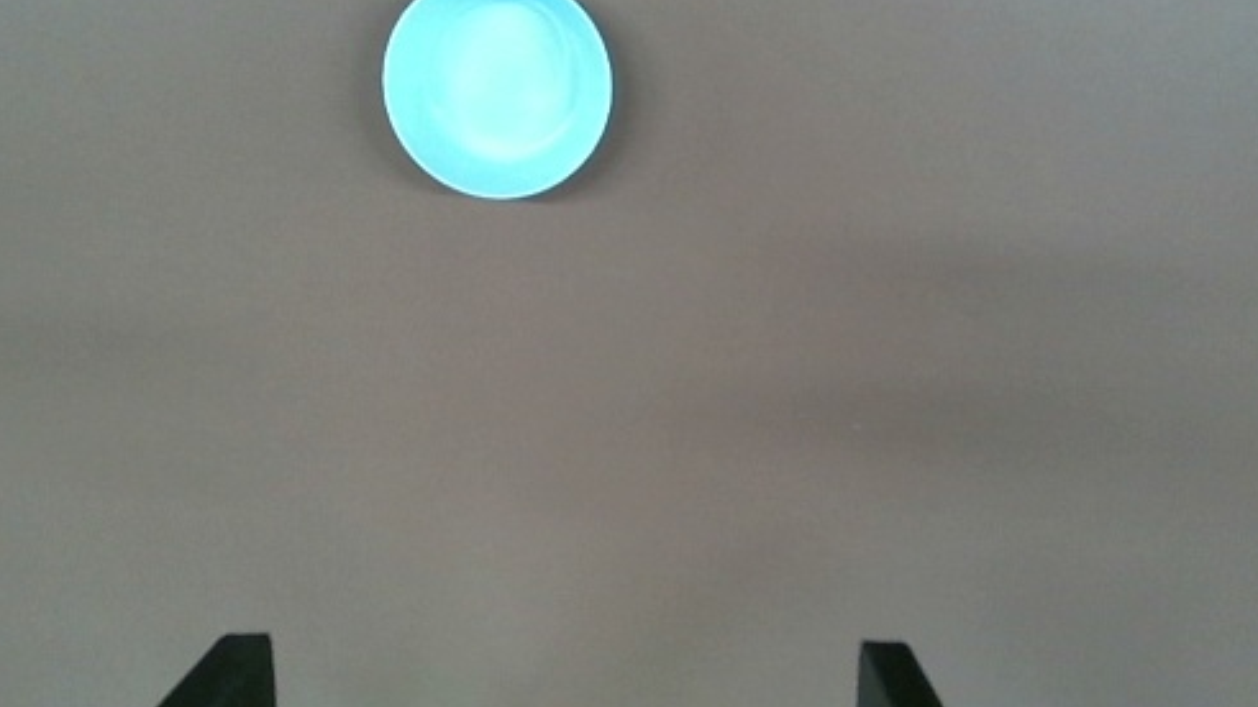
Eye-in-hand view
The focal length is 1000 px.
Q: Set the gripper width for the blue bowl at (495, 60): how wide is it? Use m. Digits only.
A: 0.121
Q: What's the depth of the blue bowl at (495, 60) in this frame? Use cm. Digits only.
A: 55.7
